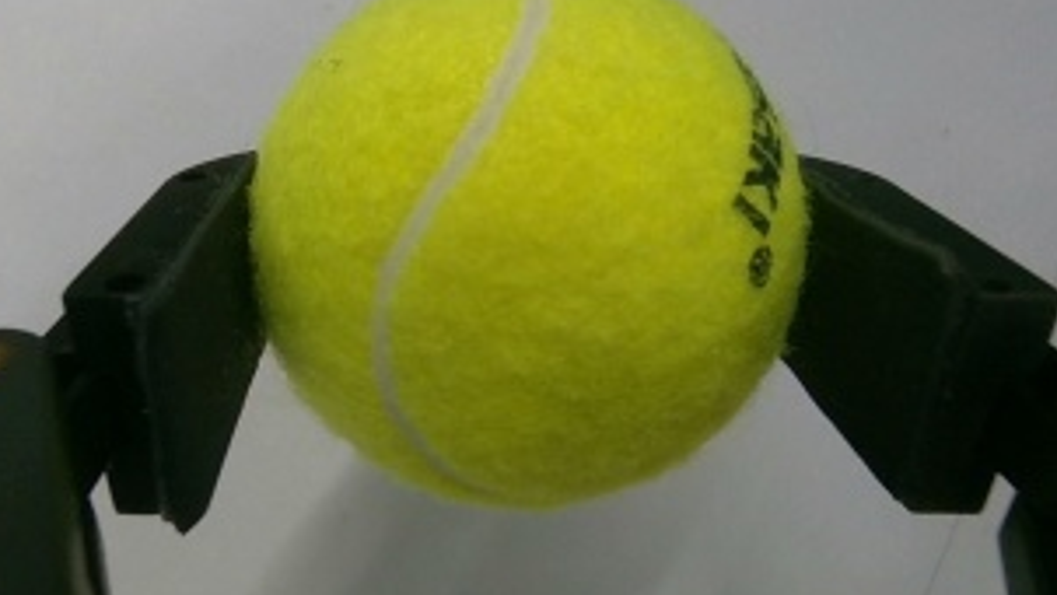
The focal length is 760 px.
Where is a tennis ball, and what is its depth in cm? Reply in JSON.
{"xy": [533, 218], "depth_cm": 7.7}
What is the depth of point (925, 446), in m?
0.082
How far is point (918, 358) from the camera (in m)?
0.082
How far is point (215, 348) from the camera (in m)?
0.089
